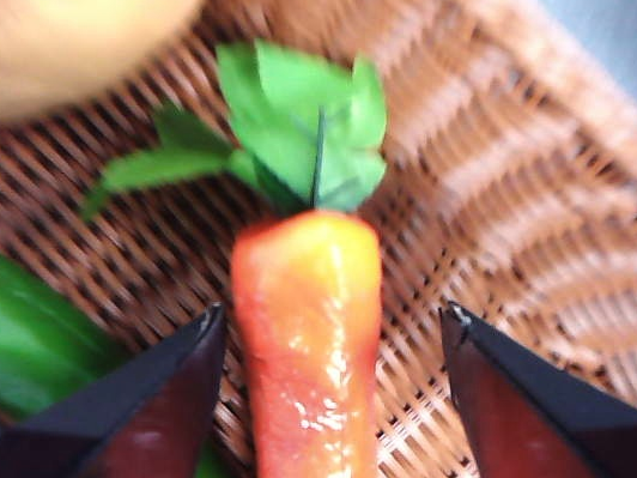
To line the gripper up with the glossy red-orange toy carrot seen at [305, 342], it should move 0.7 cm to the left and 0.1 cm down.
